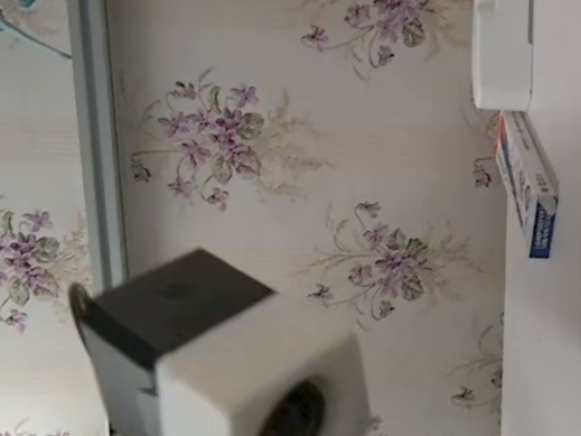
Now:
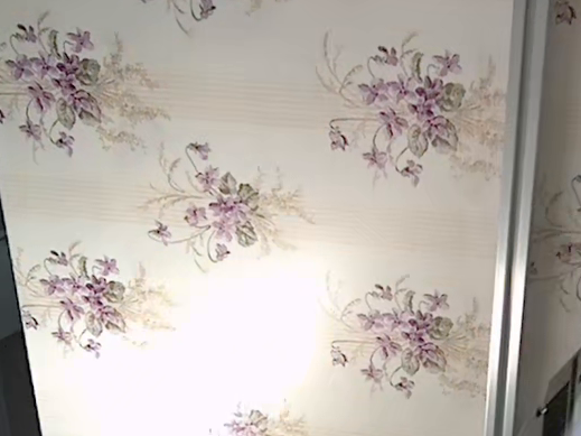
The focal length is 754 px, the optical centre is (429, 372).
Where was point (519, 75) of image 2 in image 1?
[98, 227]
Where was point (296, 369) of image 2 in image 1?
out of view
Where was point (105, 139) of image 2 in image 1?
out of view
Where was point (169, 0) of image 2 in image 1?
out of view
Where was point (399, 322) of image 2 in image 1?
out of view
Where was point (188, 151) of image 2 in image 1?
out of view
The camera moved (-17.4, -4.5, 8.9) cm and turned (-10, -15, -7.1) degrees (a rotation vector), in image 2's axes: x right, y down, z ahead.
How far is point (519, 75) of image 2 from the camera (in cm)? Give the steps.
Match in image 1: (98, 227)
Lens distortion: small, but non-square pixels can throw off triangulation
Depth by eye ≈ 64.0 cm
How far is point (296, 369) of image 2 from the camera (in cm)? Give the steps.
Match in image 1: out of view, so can't triangulate
Depth by eye ≈ 81.2 cm
